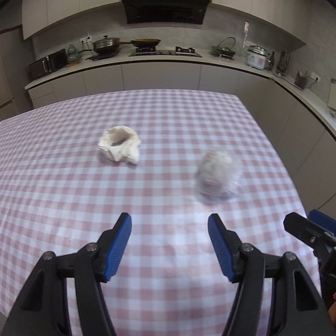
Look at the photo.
more remote of the rice cooker at x=256, y=58 and the spot at x=246, y=154:
the rice cooker at x=256, y=58
estimated 3D distance, the rice cooker at x=256, y=58 to the pink checked table at x=43, y=186:
200.4 centimeters
depth at the pink checked table at x=43, y=186:
23.0 centimeters
the spot at x=299, y=209 depth from viewpoint:
21.1 centimeters
camera-to-spot at x=277, y=160 distance:
29.1 centimeters
nearest to cam (the spot at x=137, y=296|the spot at x=89, y=206):
the spot at x=137, y=296
